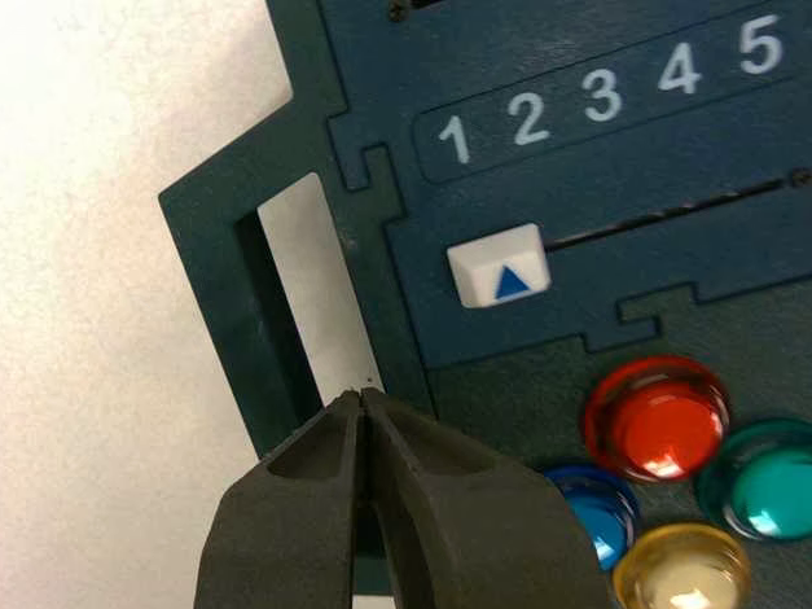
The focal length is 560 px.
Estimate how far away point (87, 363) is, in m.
0.241
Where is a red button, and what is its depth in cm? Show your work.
Pixel: (655, 417)
Edge pixels: (655, 356), (655, 481)
Apparent span = 481 - 356 = 125 px
Actual span ~ 3.1 cm
Distance = focal length * actual span / apparent span = 560 * 3.1 / 125 = 13.9 cm
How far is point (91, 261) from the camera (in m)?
0.227
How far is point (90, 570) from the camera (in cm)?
27.5
